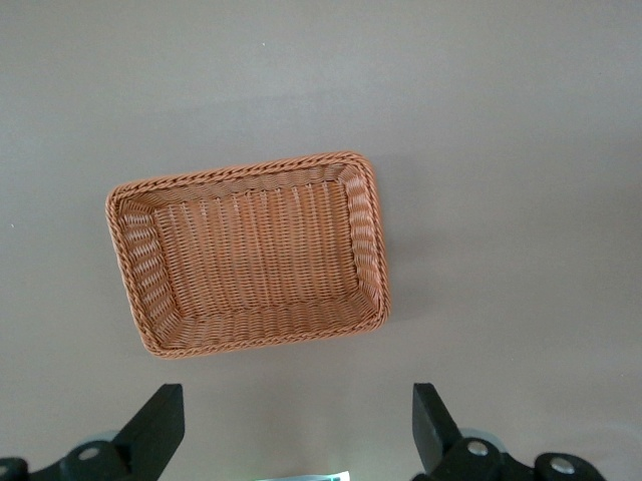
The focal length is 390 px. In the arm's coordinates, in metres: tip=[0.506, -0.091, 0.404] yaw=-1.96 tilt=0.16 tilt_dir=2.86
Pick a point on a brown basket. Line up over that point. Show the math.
Brown basket: at (259, 255)
Going straight down, the gripper lands at: (312, 220)
Error right in the image ~ -0.079 m
Error up in the image ~ -0.048 m
Image right, in the arm's axes = (cos(yaw), sin(yaw)) = (cos(-1.96), sin(-1.96)) = (-0.379, -0.925)
Image up, in the arm's axes = (-sin(yaw), cos(yaw)) = (0.925, -0.379)
Move = error right * image right + error up * image up = -0.079 * (-0.379, -0.925) + (-0.048) * (0.925, -0.379) = (-0.014, 0.091) m
Target = tip + move = (0.506, -0.091) + (-0.014, 0.091) = (0.492, 0.000) m
Distance to move = sqrt((-0.014)**2 + 0.091**2) = 0.092 m
Already lined up (within 0.02 m)? 0.092 >= 0.02, so no
